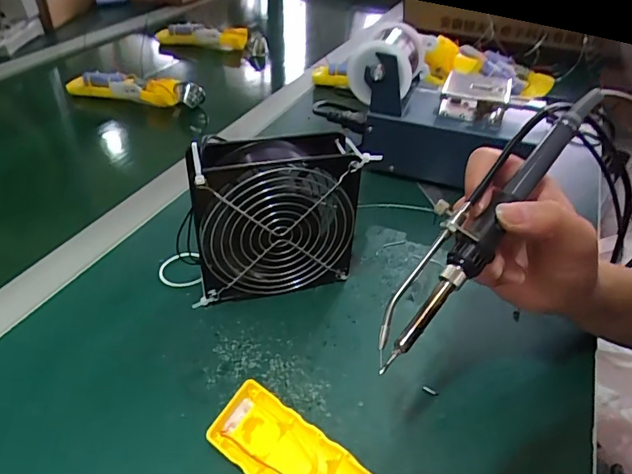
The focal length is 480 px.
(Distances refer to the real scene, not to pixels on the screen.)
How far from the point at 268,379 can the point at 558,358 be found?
21.4 centimetres

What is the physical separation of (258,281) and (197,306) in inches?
2.08

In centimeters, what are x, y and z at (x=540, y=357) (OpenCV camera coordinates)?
(16.7, 9.0, 35.4)

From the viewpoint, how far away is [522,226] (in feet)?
0.829

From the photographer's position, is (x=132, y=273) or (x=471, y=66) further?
(x=471, y=66)

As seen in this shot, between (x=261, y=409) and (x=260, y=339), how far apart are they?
2.73 inches

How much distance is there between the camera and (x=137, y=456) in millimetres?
284

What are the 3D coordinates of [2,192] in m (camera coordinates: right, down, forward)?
(-0.681, -0.097, 1.031)

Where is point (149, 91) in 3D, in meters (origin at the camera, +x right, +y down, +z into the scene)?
(-0.226, -0.197, 0.646)

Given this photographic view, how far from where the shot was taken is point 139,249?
421mm

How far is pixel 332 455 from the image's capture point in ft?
0.881

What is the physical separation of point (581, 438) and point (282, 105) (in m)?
0.520

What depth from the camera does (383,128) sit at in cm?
49.5

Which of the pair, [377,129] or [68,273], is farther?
[377,129]

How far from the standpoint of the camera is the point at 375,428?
0.305m

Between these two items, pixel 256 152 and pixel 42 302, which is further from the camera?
pixel 42 302

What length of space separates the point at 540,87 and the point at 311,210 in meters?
0.470

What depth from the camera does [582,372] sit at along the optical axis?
34.0 centimetres

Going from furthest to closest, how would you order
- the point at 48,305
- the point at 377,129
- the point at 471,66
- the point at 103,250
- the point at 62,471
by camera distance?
the point at 471,66, the point at 377,129, the point at 103,250, the point at 48,305, the point at 62,471

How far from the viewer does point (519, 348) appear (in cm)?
36.0

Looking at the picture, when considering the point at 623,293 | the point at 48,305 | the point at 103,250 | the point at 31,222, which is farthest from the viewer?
the point at 31,222

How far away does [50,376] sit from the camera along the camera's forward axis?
1.049 feet

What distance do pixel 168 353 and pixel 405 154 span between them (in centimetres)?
31.4
